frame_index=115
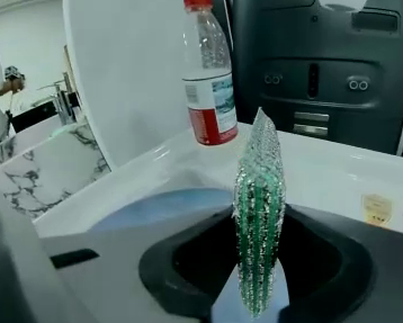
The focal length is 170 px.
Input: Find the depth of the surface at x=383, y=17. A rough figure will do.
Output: 134 mm
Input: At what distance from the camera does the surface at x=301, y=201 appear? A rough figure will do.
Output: 167 mm
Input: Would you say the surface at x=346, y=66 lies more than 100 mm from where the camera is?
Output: Yes
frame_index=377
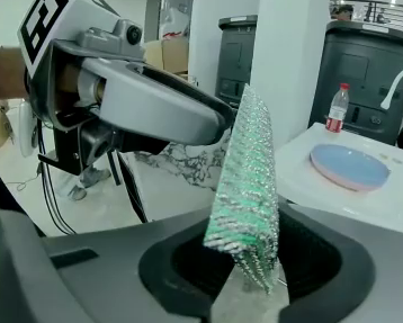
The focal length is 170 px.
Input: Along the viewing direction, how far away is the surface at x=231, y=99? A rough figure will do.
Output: 1182 mm
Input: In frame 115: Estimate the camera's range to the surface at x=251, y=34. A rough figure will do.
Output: 374 mm
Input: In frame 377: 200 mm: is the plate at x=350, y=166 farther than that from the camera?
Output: Yes
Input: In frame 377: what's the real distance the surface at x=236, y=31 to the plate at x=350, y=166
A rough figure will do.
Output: 1072 mm
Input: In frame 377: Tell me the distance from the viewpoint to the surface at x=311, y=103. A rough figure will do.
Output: 629 mm
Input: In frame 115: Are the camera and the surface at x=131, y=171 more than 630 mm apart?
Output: No
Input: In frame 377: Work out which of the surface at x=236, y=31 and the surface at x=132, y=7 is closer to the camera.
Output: The surface at x=236, y=31
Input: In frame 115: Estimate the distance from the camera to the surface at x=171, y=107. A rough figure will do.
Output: 350 mm
